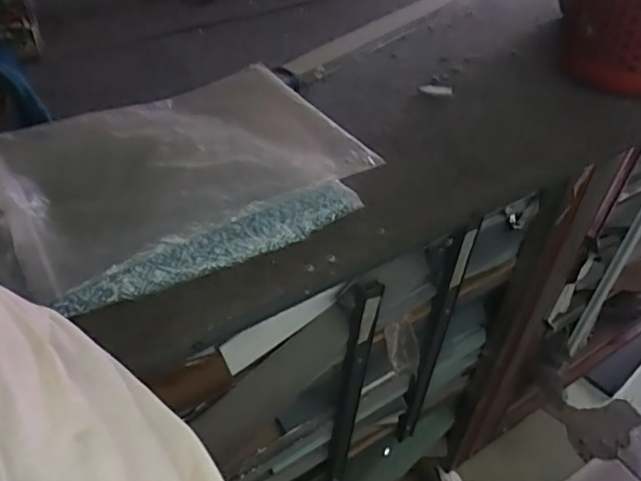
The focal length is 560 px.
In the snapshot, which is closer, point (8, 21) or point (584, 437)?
point (8, 21)

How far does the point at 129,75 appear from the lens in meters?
0.944

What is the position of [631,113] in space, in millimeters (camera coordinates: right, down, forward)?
(399, -163, 730)

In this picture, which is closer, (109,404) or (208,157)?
(109,404)

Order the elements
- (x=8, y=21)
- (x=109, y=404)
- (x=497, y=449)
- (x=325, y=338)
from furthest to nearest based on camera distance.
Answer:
(x=497, y=449) > (x=8, y=21) > (x=325, y=338) > (x=109, y=404)

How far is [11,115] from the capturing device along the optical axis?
629 millimetres

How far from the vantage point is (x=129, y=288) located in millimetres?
472

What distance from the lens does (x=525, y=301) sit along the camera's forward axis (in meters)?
0.931

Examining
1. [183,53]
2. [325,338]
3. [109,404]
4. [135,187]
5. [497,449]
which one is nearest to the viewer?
[109,404]

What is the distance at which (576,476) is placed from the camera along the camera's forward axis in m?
1.400

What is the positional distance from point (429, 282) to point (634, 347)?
112.8 cm

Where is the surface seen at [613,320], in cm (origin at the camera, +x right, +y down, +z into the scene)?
(78.1, 21.2, 151.9)

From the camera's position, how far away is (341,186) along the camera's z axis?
56.4cm

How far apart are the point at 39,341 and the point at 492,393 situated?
1040 mm

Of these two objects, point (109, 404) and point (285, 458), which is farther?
point (285, 458)

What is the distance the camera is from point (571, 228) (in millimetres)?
843

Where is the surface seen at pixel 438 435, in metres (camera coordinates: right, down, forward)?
(0.240, 0.398, 1.149)

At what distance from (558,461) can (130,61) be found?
4.446ft

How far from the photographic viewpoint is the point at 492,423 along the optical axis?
4.185ft

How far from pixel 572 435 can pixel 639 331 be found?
13.65 inches

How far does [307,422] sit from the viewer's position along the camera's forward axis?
82.3 cm

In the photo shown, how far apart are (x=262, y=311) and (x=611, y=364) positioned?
1422mm

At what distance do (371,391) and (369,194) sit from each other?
0.412 meters
